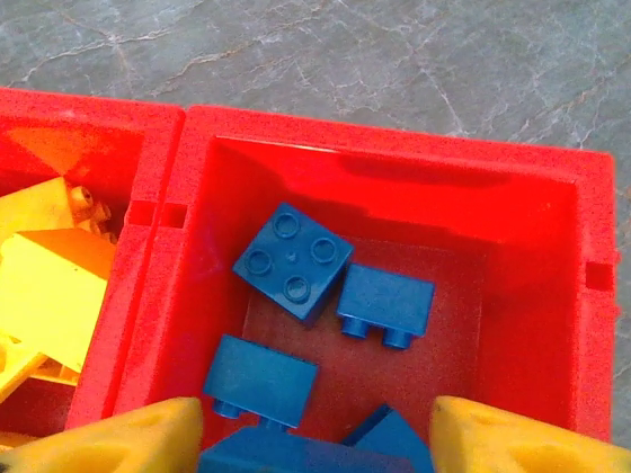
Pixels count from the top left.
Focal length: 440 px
Left/right direction to push the yellow brick at x=46, y=293 to the blue brick at x=251, y=377: right.
The way the blue brick at x=251, y=377 must go, vertically in the frame, to land at the blue lego at x=294, y=259 is up.
The blue lego at x=294, y=259 is offset from the yellow brick at x=46, y=293, in the camera's directions, by 7.6 centimeters right, 1.0 centimeters up and 1.6 centimeters forward.
